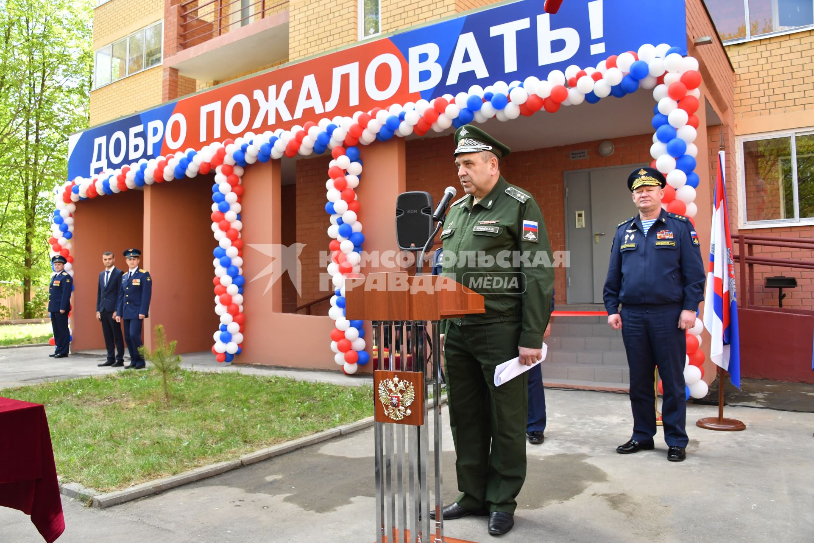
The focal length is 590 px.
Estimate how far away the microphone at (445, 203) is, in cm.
316.2
